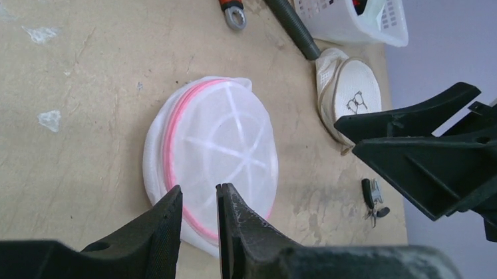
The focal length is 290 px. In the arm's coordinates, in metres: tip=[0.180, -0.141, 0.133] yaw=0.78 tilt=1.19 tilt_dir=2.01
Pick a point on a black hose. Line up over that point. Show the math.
Black hose: at (276, 1)
Spot straight below the gripper: (114, 196)
Error right in the image ~ 0.209 m
Error up in the image ~ 0.288 m
Image right, in the arm's axes = (cos(yaw), sin(yaw)) = (cos(0.78), sin(0.78)) = (0.711, 0.703)
Image up, in the arm's axes = (-sin(yaw), cos(yaw)) = (-0.703, 0.711)
Move = error right * image right + error up * image up = 0.209 * (0.711, 0.703) + 0.288 * (-0.703, 0.711) = (-0.054, 0.352) m
New position = tip + move = (0.180, -0.141) + (-0.054, 0.352) = (0.126, 0.211) m
Distance to move = sqrt((-0.054)**2 + 0.352**2) = 0.356 m
Lined up already (within 0.02 m)? 0.356 >= 0.02, so no
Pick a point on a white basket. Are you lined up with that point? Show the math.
White basket: at (325, 10)
Spot straight below the gripper: (114, 196)
Error right in the image ~ 0.262 m
Error up in the image ~ 0.272 m
Image right, in the arm's axes = (cos(yaw), sin(yaw)) = (cos(0.78), sin(0.78)) = (0.711, 0.703)
Image up, in the arm's axes = (-sin(yaw), cos(yaw)) = (-0.703, 0.711)
Move = error right * image right + error up * image up = 0.262 * (0.711, 0.703) + 0.272 * (-0.703, 0.711) = (-0.005, 0.378) m
New position = tip + move = (0.180, -0.141) + (-0.005, 0.378) = (0.175, 0.237) m
Distance to move = sqrt((-0.005)**2 + 0.378**2) = 0.378 m
Lined up (within 0.02 m)? 0.378 >= 0.02, so no
